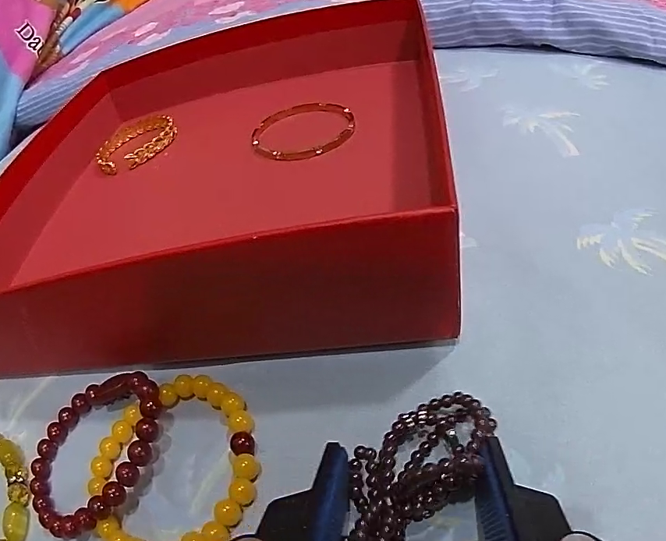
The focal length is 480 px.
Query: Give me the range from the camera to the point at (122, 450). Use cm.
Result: 14.5
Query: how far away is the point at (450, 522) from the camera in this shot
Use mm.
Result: 106
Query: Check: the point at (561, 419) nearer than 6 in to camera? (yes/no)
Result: yes
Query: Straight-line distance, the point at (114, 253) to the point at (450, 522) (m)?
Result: 0.193
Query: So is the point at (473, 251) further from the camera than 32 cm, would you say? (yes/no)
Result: no
